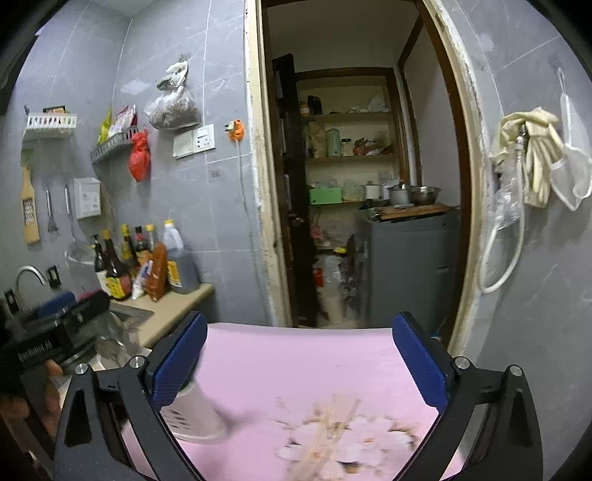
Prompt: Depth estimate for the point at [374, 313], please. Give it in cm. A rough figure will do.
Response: 110cm

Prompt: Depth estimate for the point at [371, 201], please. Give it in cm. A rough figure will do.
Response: 175cm

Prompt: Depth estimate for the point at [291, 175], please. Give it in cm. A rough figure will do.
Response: 146cm

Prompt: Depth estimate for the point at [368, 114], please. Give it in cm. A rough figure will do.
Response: 163cm

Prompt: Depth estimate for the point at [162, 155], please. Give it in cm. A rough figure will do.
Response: 68cm

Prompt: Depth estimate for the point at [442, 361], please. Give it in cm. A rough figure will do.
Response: 6cm

